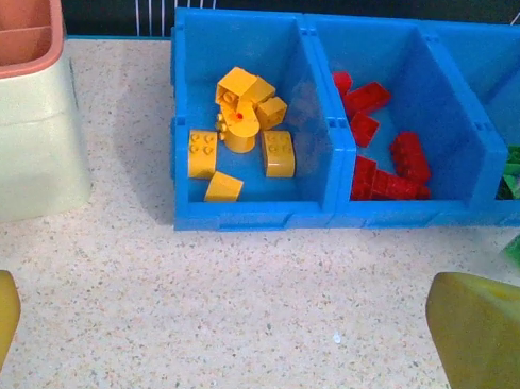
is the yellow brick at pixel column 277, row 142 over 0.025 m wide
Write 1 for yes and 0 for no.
1
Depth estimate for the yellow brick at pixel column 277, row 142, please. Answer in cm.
48.2 cm
